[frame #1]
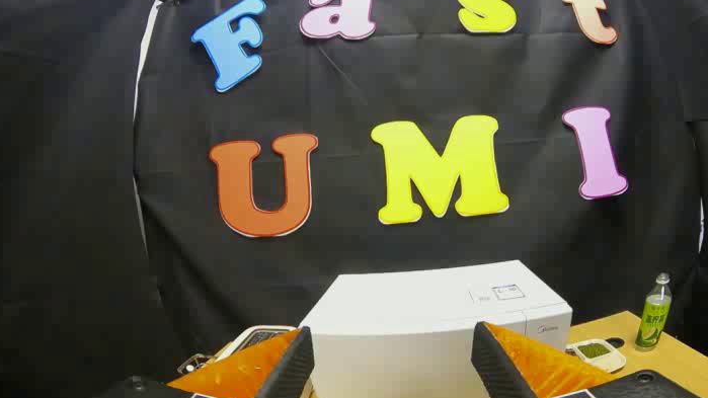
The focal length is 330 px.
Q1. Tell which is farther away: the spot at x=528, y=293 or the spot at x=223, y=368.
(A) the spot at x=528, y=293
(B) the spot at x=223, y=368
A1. (A) the spot at x=528, y=293

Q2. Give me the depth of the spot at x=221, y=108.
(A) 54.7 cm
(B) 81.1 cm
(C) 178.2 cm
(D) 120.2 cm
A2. (B) 81.1 cm

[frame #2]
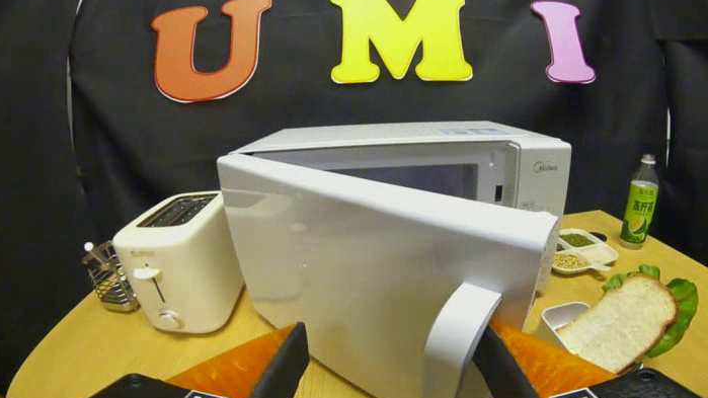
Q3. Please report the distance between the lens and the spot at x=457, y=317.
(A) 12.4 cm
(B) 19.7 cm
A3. (A) 12.4 cm

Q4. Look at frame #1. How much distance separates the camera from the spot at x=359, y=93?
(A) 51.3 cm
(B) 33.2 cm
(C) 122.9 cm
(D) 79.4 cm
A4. (D) 79.4 cm

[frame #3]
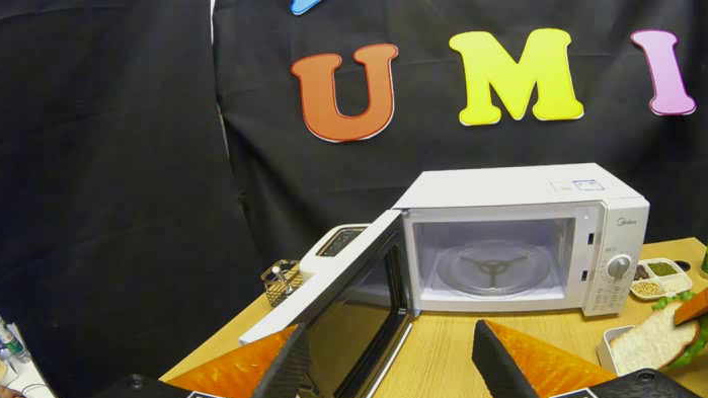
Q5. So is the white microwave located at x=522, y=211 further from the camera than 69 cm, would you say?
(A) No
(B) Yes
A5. (A) No

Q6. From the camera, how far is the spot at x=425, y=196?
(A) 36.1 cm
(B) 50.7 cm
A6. (B) 50.7 cm

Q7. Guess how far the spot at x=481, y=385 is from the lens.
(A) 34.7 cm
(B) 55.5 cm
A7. (A) 34.7 cm

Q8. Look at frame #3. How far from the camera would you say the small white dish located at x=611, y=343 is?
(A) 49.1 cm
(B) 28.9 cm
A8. (B) 28.9 cm

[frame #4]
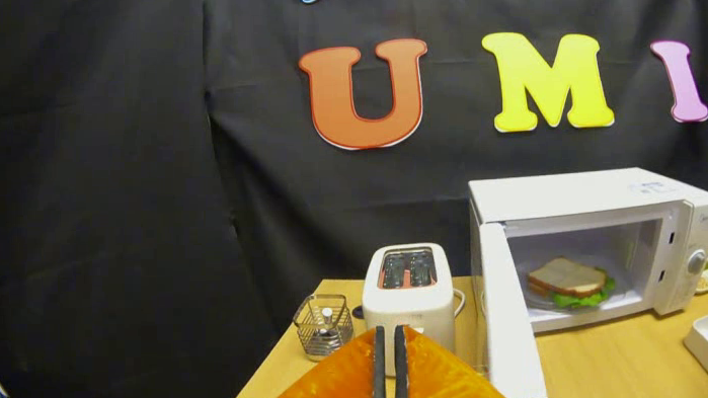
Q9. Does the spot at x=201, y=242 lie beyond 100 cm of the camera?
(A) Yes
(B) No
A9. (B) No

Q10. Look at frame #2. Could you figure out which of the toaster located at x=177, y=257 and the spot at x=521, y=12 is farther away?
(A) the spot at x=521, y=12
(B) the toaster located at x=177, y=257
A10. (A) the spot at x=521, y=12

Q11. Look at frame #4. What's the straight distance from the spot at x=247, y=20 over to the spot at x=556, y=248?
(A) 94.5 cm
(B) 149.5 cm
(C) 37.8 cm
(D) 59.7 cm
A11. (A) 94.5 cm

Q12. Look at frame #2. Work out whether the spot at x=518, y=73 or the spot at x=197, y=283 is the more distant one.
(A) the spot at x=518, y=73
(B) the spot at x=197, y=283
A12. (A) the spot at x=518, y=73

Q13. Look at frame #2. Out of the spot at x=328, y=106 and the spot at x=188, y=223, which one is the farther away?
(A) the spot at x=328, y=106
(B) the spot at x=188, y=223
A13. (A) the spot at x=328, y=106

